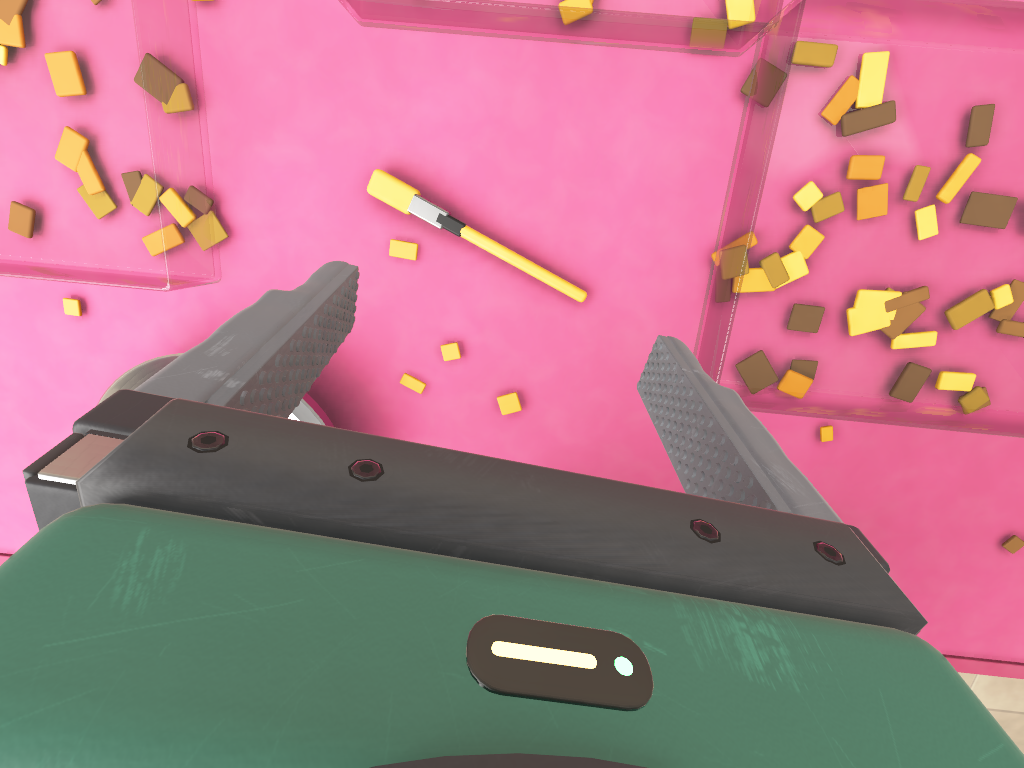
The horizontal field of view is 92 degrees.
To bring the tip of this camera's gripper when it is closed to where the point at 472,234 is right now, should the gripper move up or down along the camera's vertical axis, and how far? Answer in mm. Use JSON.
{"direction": "up", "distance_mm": 148}

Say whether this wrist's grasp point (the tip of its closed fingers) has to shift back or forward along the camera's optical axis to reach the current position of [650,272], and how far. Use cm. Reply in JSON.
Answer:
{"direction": "forward", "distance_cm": 39.2}

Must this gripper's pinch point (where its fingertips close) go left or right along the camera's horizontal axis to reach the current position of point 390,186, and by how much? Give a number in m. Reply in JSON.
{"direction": "left", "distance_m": 0.131}

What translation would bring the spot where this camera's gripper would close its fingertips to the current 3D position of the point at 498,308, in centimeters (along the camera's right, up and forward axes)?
(-1.4, 7.2, 41.4)

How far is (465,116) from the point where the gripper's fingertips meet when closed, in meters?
0.447

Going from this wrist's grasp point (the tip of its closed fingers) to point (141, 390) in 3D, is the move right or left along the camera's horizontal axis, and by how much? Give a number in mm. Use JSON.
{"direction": "left", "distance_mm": 64}

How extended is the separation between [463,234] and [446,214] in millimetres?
28

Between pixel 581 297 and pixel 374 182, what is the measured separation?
263 millimetres

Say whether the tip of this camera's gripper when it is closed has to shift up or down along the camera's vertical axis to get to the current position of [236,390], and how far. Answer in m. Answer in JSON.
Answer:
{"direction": "down", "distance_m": 0.021}

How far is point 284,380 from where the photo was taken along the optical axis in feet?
0.389

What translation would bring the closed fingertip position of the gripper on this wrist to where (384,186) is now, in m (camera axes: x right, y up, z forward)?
(-0.137, 0.196, 0.354)

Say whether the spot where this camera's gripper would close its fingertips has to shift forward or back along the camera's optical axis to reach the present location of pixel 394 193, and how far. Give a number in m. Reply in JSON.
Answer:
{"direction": "forward", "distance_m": 0.356}

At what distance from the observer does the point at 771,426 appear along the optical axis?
626 millimetres

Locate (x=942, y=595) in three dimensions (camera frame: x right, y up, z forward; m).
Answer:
(0.601, -0.295, 0.689)

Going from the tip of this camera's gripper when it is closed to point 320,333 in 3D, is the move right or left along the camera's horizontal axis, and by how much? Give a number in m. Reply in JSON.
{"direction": "left", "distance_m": 0.052}

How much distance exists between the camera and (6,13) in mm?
518

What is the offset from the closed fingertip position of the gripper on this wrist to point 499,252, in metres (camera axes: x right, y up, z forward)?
(-0.012, 0.129, 0.376)

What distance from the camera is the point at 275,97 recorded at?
0.541m

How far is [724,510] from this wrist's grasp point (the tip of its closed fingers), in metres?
0.118
